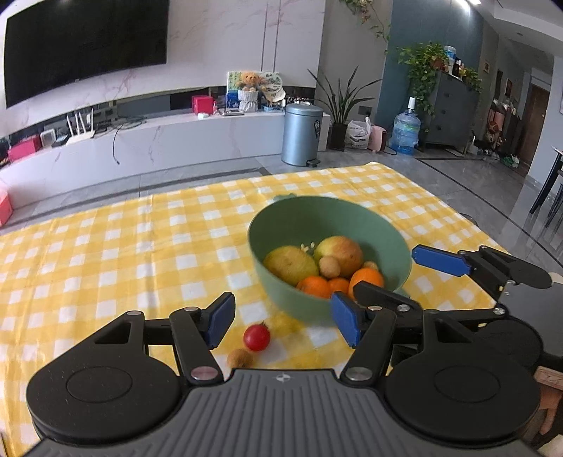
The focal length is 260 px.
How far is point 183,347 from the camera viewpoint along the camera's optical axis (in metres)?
0.070

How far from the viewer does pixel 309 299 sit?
0.226 meters

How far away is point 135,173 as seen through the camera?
1.446 meters

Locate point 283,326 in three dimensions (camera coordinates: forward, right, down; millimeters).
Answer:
(288, 1, 105)

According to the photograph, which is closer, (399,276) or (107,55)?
(399,276)

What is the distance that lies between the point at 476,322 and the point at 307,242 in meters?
0.294

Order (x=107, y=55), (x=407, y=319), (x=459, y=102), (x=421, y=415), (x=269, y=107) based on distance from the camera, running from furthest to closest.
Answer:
(x=459, y=102) > (x=269, y=107) > (x=107, y=55) > (x=407, y=319) > (x=421, y=415)

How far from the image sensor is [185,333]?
7.9cm

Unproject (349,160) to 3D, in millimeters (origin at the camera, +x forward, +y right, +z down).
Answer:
(1938, 516, -582)

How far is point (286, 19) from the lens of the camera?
1.461 meters

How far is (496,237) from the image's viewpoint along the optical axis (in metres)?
1.308

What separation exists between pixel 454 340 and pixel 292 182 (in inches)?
21.12

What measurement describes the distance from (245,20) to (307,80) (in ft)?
2.347

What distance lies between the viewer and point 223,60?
4.913 ft

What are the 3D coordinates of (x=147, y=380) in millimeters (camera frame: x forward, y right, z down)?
(53, -34, 37)

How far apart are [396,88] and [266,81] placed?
1427 mm

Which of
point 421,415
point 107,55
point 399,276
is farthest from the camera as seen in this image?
point 107,55

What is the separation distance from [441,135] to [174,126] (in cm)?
278.7

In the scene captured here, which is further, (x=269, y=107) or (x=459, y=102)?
(x=459, y=102)

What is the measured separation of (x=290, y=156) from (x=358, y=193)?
1.220 meters

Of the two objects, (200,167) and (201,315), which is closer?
(201,315)

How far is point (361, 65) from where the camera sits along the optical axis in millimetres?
1946

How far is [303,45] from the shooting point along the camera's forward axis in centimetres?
165.2
